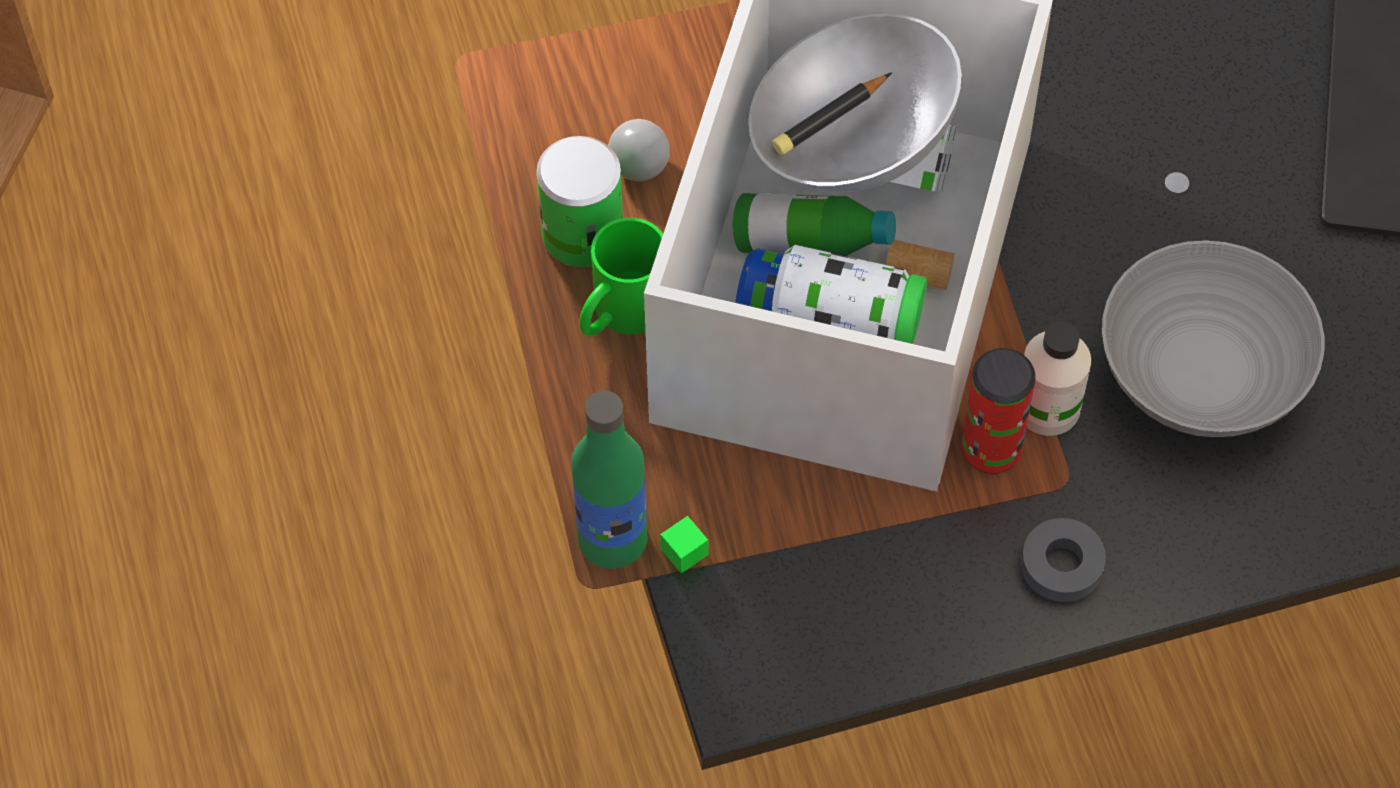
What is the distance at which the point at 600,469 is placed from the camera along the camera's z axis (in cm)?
243.9

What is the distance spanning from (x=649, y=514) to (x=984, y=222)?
1.278 feet

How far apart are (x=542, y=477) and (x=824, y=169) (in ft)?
3.320

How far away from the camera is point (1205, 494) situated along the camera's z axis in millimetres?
2611

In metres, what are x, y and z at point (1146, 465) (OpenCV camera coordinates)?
(0.390, 0.062, 2.625)

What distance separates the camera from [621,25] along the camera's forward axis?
2.857 meters

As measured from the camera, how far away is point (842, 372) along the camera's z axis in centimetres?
247.8

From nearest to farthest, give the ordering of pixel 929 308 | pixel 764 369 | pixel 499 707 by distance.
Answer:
pixel 764 369, pixel 929 308, pixel 499 707

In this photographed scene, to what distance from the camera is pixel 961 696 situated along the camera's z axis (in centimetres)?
254.3

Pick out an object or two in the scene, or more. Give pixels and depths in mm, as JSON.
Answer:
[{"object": "bowl", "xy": [873, 125], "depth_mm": 2636}, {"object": "mug", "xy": [620, 276], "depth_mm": 2716}]

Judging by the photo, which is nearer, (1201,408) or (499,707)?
(1201,408)

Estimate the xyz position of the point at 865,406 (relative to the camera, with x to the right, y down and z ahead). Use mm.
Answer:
(139, 10, 2517)

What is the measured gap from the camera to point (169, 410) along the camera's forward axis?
359.1 centimetres

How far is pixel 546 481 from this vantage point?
3542 millimetres

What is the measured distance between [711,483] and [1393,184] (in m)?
0.694

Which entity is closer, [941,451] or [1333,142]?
[941,451]

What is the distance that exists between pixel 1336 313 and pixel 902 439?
17.39 inches

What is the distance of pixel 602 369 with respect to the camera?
267.3cm
